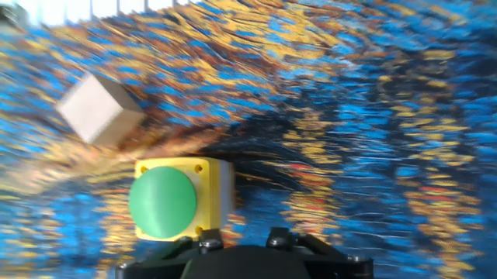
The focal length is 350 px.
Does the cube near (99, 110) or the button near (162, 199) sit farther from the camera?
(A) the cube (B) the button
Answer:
A
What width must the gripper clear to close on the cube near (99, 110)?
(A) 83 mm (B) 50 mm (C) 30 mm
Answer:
A
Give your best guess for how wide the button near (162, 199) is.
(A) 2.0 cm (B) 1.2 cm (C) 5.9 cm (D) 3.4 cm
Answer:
C
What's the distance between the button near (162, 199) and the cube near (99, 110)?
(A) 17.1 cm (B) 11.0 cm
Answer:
A
